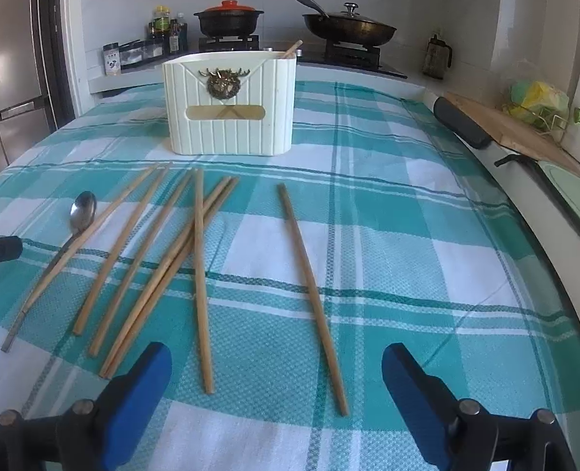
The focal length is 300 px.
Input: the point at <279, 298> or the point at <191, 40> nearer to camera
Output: It looks like the point at <279, 298> is nearer.
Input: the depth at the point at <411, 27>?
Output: 0.989 meters.
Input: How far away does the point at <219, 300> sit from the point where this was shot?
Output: Its depth is about 0.193 meters.
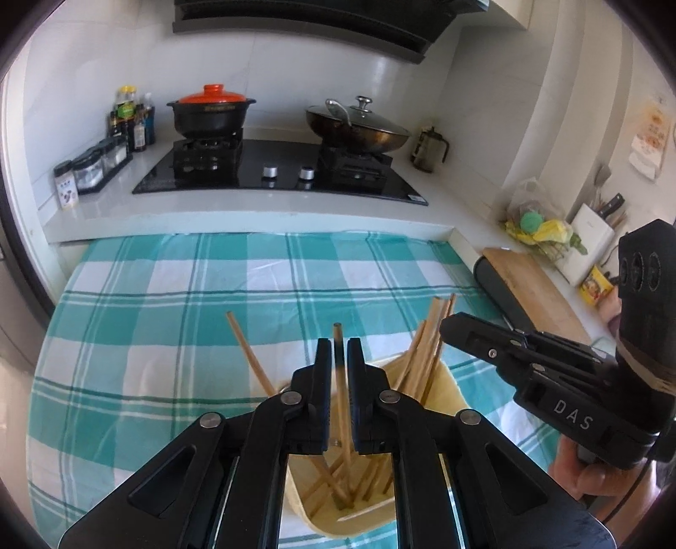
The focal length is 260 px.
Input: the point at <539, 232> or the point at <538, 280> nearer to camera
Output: It looks like the point at <538, 280> is nearer.
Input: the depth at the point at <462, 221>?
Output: 0.655 meters.
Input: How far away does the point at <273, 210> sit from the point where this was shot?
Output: Its depth is about 0.477 meters.
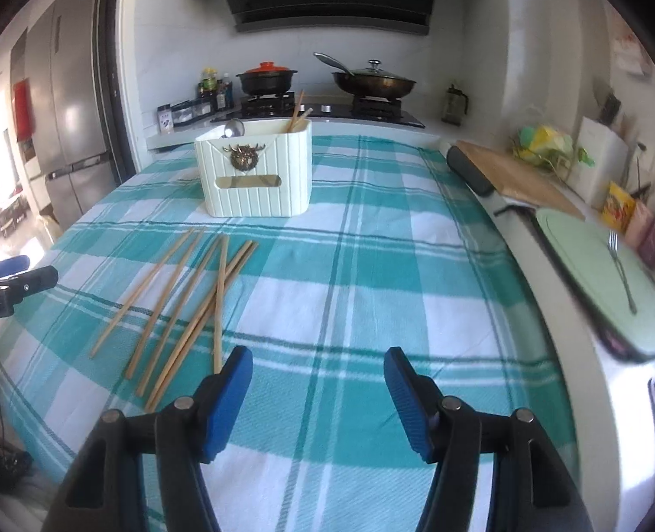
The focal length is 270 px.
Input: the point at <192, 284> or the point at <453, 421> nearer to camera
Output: It looks like the point at <453, 421> is nearer.
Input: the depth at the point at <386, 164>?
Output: 0.571 meters.
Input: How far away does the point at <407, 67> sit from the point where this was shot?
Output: Its depth is about 0.962 meters.
